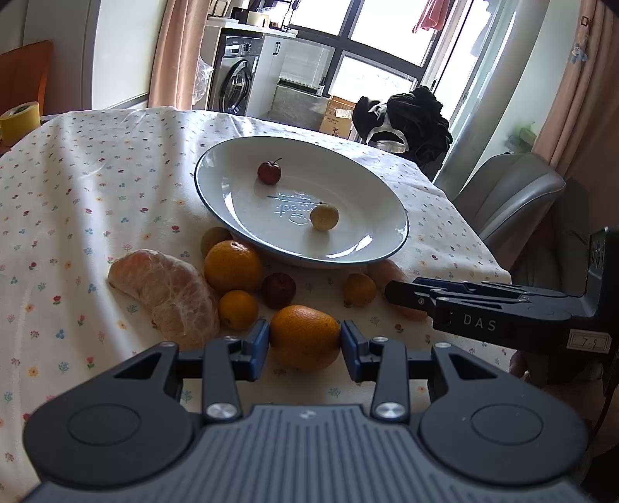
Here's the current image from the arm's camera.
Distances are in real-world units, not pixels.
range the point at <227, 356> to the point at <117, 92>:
1114 mm
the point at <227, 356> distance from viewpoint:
87 mm
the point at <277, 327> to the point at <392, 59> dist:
2863 mm
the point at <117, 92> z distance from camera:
736 mm
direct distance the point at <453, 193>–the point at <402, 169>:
922 mm
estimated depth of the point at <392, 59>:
2124 mm
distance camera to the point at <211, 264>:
179 mm
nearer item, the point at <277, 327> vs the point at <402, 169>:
the point at <277, 327>
